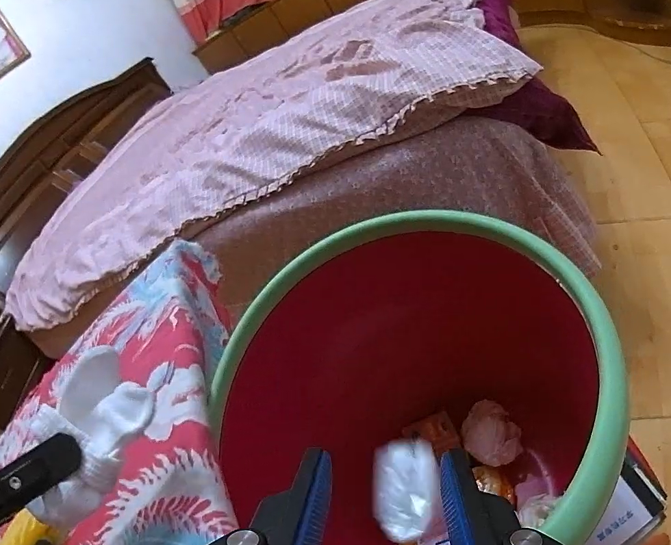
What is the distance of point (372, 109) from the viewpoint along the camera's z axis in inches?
21.73

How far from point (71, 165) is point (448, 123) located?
2.245m

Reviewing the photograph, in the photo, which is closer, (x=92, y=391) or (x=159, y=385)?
(x=92, y=391)

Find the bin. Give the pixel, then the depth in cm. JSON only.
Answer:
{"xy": [603, 321], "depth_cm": 15.3}

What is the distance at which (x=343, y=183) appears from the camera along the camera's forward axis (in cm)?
58.7

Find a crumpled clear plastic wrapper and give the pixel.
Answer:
(406,489)

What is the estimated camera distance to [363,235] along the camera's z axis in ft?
0.920

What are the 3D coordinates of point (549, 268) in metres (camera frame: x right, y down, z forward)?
(0.107, -0.005, 0.196)

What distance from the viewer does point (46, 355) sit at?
1498 mm

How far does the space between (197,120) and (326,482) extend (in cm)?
165.7

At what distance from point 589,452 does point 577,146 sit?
0.536 meters

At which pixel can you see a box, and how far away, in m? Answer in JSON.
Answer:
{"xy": [630, 513], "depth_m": 0.253}

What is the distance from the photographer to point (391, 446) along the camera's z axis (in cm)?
36.6

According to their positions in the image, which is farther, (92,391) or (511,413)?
(511,413)

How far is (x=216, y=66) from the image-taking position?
120.27 inches

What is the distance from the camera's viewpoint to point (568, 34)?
1.784 m

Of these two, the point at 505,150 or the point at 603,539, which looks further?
the point at 505,150

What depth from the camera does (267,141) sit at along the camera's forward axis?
682 millimetres

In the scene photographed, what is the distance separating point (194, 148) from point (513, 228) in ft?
3.605

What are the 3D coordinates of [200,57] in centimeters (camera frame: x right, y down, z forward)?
(-113.0, -179.0, 302.6)
